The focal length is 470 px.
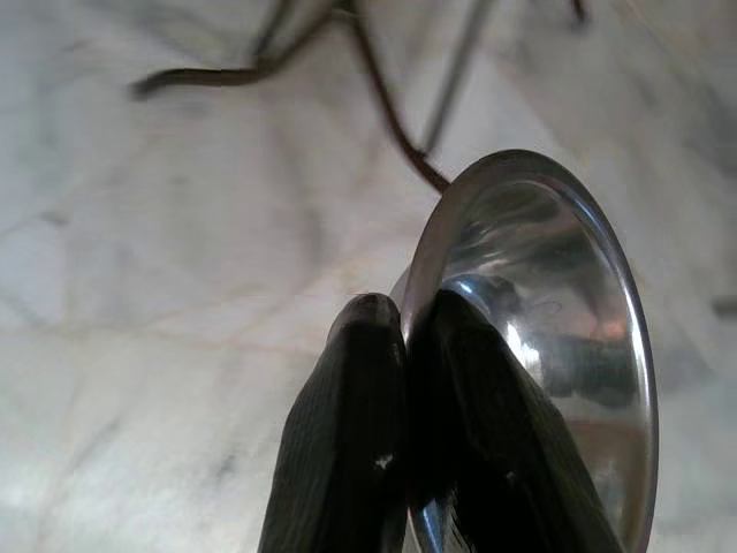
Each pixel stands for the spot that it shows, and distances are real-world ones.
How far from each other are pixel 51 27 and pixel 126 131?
233 mm

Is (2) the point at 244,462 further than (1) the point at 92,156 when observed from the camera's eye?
No

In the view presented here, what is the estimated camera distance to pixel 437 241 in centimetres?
9.3

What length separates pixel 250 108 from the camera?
80.6 cm

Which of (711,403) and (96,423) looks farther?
(711,403)

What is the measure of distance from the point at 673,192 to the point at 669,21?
14.46 inches

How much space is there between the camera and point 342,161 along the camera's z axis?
0.799 meters

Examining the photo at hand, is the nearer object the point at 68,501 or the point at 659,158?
the point at 68,501

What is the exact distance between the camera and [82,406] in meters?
0.627

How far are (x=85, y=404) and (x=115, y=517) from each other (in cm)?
15.2

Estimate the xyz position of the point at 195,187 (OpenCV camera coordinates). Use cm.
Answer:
(-29.9, -15.3, 78.1)

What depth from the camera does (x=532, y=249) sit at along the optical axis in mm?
161

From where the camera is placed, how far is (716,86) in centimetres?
91.0

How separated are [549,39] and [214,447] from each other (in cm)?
90.8

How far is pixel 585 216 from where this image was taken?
0.503ft

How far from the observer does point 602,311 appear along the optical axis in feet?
0.565

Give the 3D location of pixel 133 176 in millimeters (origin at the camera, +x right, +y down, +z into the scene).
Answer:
(-405, -171, 782)

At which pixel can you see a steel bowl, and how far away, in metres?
(540, 347), 0.172 metres
